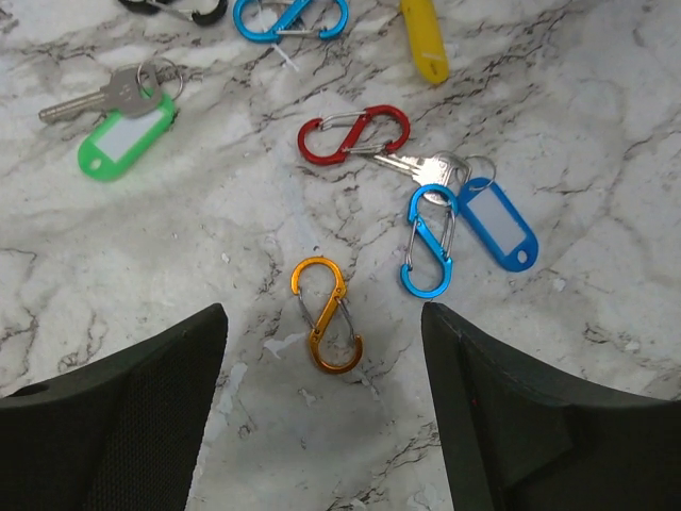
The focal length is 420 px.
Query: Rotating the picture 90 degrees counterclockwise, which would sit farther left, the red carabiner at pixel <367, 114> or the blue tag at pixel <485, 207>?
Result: The red carabiner
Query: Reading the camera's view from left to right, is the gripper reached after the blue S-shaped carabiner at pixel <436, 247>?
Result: No
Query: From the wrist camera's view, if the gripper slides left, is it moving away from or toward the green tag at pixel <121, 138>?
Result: Toward
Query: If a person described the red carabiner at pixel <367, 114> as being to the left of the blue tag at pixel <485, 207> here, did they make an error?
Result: No
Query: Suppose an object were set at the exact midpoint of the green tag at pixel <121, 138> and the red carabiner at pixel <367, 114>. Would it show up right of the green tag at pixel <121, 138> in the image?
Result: Yes
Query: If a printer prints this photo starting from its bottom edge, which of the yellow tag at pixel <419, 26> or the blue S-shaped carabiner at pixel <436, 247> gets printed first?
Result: The blue S-shaped carabiner
